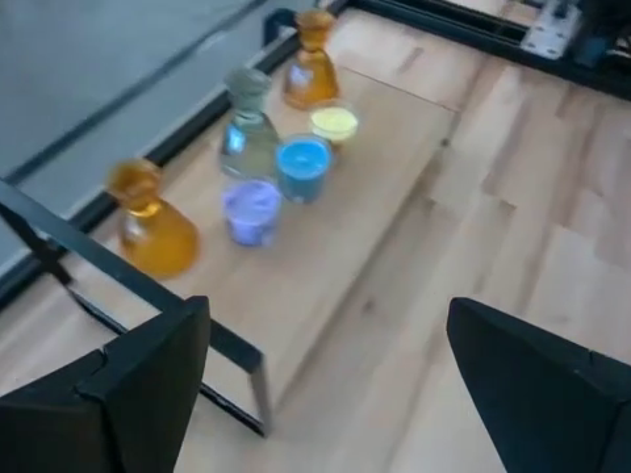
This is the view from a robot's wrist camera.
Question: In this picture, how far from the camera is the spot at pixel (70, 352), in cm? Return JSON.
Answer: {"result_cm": 35}

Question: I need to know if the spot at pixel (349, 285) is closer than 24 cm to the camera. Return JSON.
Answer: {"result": false}

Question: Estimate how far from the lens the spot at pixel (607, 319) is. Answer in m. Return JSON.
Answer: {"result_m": 0.41}

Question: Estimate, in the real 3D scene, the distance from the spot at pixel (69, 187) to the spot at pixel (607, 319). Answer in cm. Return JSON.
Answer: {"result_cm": 165}

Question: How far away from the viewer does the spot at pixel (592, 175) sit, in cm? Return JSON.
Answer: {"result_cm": 52}

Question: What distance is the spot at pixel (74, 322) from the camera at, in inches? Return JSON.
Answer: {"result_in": 15}

